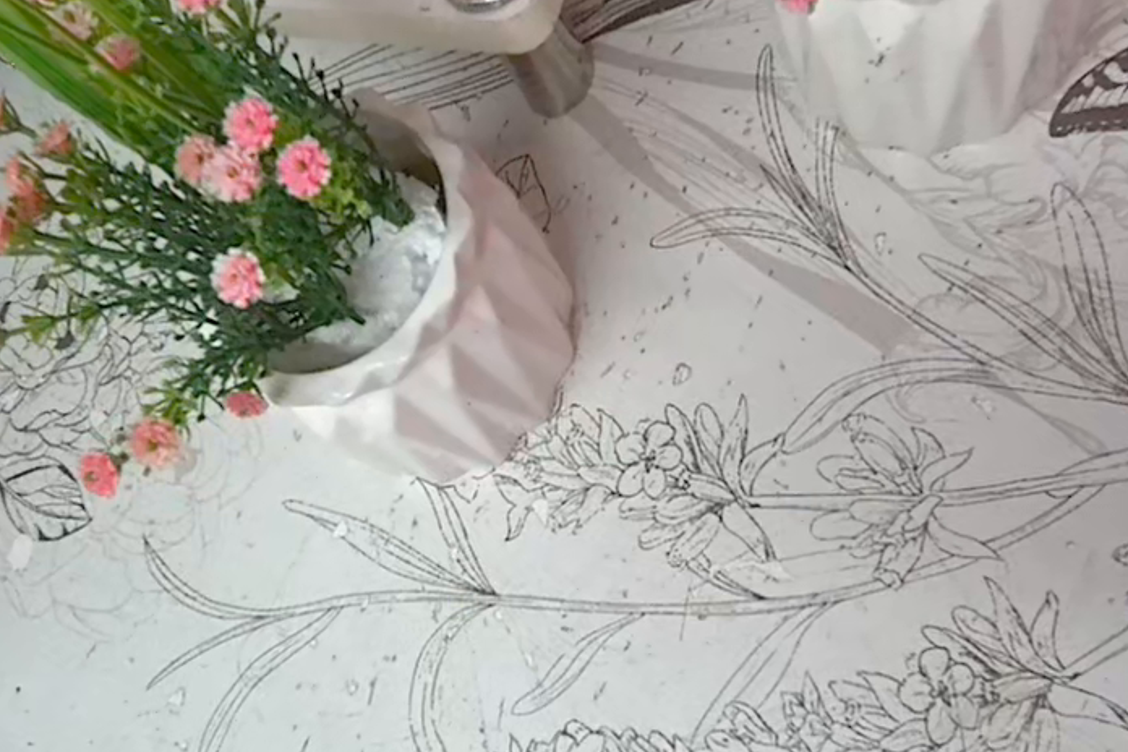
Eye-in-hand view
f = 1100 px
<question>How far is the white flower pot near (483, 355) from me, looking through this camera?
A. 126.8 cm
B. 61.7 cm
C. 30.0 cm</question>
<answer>C</answer>
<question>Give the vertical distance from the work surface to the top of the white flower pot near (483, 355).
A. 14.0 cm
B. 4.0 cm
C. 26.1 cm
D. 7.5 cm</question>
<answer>D</answer>
